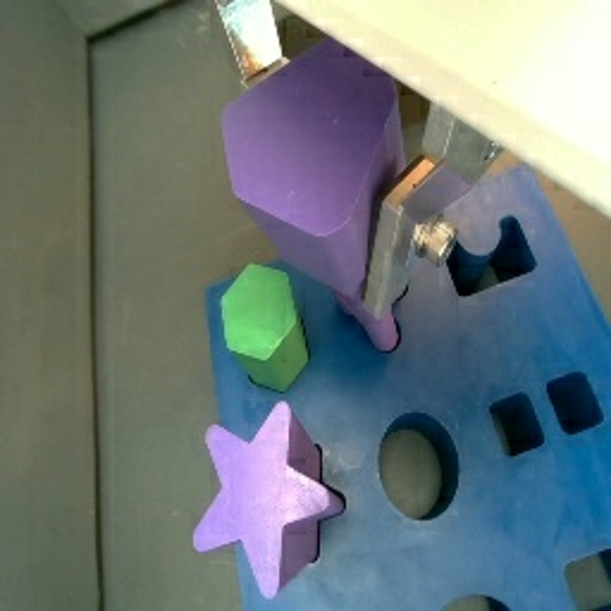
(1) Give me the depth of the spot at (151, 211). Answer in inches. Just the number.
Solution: 13.6
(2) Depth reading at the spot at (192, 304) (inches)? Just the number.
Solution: 12.3
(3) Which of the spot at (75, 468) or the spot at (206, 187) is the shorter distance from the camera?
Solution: spot at (75, 468)
